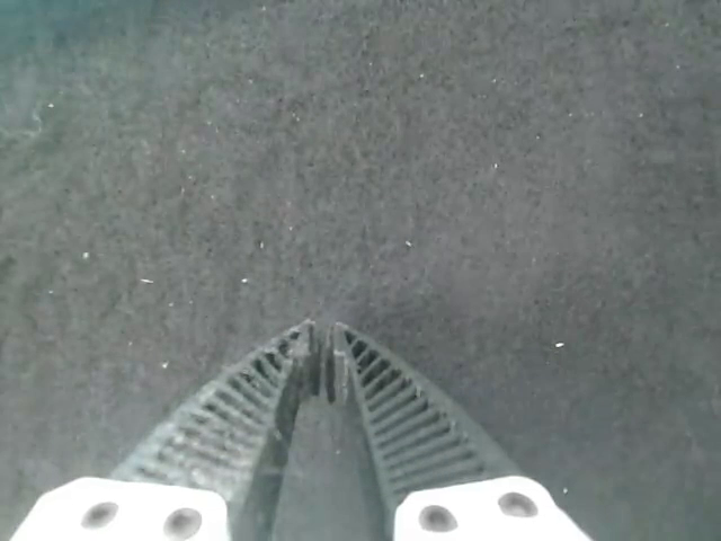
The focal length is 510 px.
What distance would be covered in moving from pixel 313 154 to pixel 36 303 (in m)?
0.086

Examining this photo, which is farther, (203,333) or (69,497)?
(203,333)

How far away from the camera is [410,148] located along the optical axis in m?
0.134

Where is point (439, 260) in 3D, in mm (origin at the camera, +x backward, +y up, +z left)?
(-130, 1, -22)

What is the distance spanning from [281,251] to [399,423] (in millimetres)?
59

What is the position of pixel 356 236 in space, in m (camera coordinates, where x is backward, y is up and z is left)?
(-0.133, 0.007, -0.001)

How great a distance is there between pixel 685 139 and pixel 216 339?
0.426 ft

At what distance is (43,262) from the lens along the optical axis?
0.140 metres

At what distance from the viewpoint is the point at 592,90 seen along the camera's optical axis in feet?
0.431

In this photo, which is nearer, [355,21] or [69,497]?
[69,497]

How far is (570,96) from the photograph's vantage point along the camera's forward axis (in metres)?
0.131

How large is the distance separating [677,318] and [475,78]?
78mm

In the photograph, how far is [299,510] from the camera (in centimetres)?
12.8

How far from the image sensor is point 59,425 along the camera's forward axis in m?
0.136

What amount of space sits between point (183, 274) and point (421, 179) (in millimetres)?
68

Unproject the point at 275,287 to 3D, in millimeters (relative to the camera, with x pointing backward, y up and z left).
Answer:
(-133, -6, 21)

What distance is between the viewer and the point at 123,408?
134mm

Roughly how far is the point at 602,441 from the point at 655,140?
0.076 metres

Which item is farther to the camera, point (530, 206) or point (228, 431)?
point (530, 206)

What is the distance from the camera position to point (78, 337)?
0.138 m

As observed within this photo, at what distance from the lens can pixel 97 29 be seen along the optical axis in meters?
0.142
